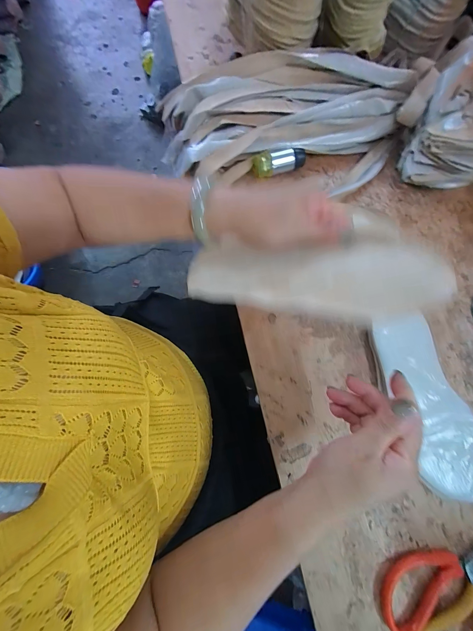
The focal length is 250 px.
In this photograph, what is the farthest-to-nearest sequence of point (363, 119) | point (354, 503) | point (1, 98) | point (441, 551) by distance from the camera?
point (1, 98) → point (363, 119) → point (441, 551) → point (354, 503)

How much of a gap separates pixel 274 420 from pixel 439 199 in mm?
443

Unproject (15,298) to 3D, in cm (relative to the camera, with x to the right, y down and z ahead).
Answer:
(-15.4, -1.2, 17.1)

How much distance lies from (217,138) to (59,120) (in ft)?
5.557

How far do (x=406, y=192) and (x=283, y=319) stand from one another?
1.014ft

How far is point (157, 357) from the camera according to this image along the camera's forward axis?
0.321m

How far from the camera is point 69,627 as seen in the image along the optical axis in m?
0.136

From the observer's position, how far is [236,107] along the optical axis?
384mm

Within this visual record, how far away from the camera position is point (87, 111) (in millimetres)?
1404

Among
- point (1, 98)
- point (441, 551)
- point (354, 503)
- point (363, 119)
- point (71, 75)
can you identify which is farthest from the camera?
point (71, 75)

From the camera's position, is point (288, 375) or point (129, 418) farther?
point (288, 375)

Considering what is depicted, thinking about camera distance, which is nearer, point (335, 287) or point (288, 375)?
point (335, 287)

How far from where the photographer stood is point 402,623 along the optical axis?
0.263 meters

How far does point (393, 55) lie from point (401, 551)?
2.428 feet

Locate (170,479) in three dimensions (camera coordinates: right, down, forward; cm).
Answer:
(-7.4, 18.3, 27.4)

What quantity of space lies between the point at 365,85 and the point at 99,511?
2.040 ft

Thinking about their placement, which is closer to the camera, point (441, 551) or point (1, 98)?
point (441, 551)

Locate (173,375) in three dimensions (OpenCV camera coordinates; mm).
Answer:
(-81, 77, 317)

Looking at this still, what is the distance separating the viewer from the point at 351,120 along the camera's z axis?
0.391 metres

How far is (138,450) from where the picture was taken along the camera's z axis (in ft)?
0.740

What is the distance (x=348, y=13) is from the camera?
0.366 m

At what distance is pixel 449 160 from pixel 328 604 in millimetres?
587

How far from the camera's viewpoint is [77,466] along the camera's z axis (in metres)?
0.165
